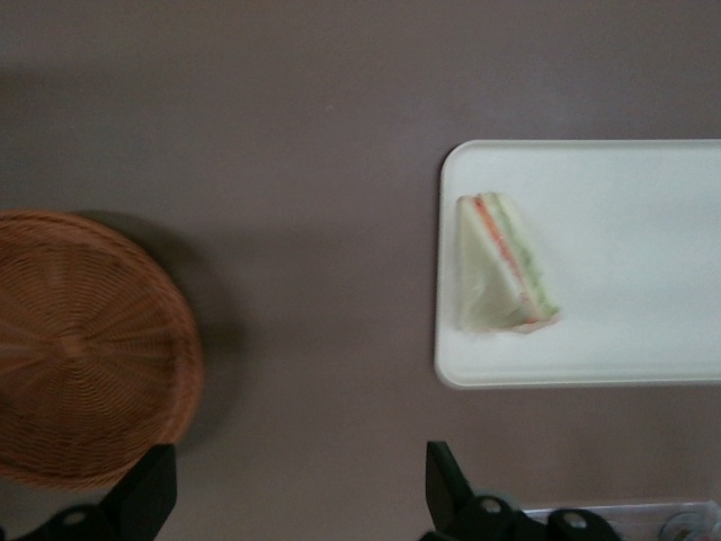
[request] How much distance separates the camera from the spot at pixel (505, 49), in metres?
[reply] Somewhere near 0.424m.
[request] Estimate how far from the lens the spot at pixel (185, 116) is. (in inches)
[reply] Depth: 16.8in.
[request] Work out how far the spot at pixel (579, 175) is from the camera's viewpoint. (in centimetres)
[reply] Looks like 44.9cm.
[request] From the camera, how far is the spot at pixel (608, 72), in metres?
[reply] About 0.432m from the camera.
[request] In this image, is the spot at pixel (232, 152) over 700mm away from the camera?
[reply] No.
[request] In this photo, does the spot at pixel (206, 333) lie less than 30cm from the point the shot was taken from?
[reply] No.
